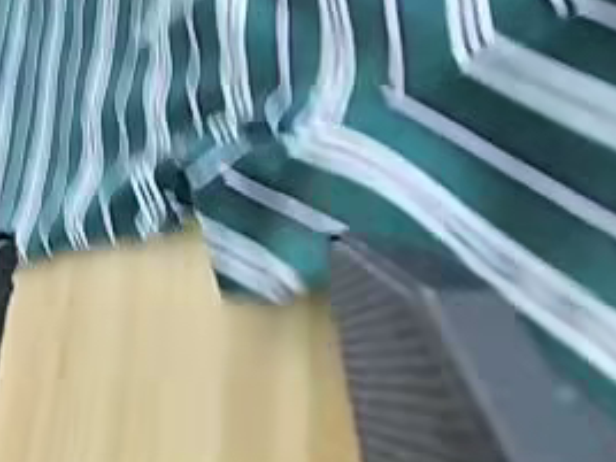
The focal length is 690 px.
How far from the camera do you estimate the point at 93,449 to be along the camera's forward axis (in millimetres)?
217

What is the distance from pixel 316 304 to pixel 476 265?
43mm

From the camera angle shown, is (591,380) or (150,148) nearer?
(591,380)

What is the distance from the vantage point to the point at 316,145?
0.195 meters

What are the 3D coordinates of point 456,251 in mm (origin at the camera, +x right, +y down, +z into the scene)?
(32, 4, 169)

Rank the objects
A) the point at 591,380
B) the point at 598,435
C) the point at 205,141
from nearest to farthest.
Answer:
1. the point at 598,435
2. the point at 591,380
3. the point at 205,141

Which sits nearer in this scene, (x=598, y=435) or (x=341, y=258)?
(x=598, y=435)

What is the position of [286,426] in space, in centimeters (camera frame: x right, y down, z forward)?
(-0.6, 4.9, 18.4)

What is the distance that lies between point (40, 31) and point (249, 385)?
0.213m

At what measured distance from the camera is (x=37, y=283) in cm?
25.4

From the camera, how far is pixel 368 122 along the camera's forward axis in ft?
0.625

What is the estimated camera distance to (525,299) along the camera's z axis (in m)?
0.161

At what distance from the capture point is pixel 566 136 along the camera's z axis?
16.6cm

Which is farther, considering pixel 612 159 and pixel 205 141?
pixel 205 141

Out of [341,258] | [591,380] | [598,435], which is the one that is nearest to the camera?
[598,435]

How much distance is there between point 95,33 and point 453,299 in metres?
0.249

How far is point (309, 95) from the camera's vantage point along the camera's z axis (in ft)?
0.673

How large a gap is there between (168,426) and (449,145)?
109 mm

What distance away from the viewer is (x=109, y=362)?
22.4 cm

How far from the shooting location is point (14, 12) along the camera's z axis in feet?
1.090

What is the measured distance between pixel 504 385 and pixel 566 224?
102 mm

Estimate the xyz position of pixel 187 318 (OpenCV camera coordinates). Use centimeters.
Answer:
(-3.6, 2.7, 21.1)

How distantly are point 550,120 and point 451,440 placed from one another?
114 mm
